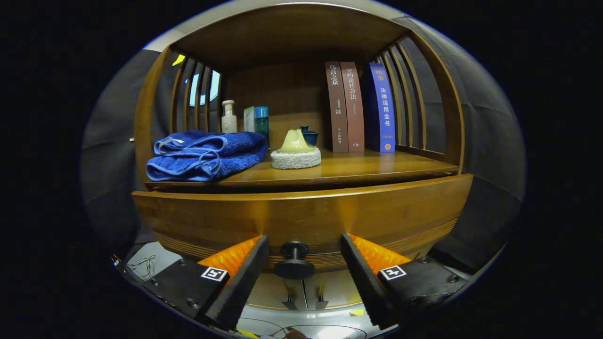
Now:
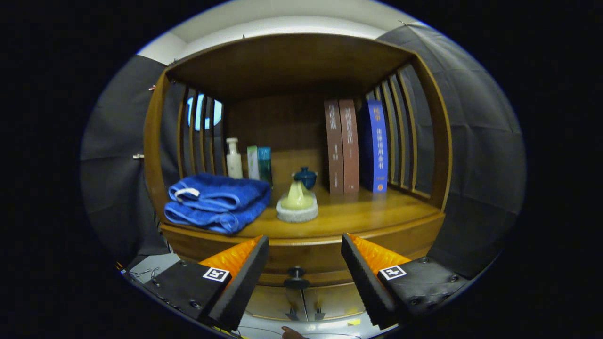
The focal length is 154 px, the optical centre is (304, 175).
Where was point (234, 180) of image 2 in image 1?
[226, 133]
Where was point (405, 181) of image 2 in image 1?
[414, 142]
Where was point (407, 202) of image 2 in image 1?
[419, 159]
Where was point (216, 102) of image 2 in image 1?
[214, 73]
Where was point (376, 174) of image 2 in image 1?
[382, 132]
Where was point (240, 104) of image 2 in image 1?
[238, 73]
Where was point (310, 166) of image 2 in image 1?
[311, 127]
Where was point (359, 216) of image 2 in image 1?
[366, 165]
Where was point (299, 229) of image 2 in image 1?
[298, 174]
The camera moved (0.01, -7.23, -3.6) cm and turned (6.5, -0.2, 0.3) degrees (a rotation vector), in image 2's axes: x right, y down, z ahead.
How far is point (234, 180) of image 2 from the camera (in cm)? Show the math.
In image 1: (226, 133)
Lens distortion: too large to triangulate
Depth ≈ 30.7 cm
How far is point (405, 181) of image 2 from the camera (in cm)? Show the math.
In image 1: (414, 142)
Lens distortion: too large to triangulate
Depth ≈ 32.6 cm
